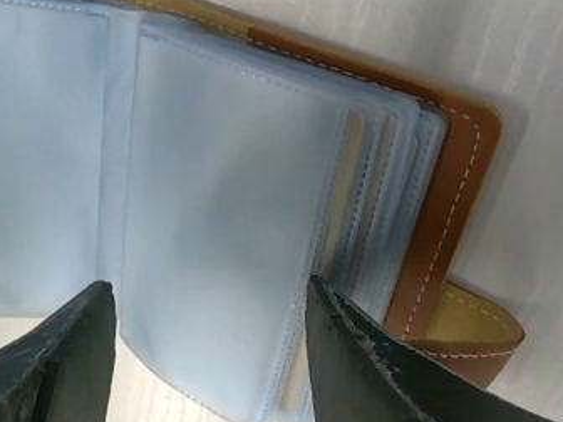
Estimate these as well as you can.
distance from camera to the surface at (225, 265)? It's 0.158 metres away.
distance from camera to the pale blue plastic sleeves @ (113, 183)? It's 0.171 metres away.
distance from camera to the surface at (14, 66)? It's 0.157 metres away.
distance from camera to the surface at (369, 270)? It's 0.146 metres away.
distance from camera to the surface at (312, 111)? It's 0.134 metres away.
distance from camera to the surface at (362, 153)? It's 0.133 metres away.
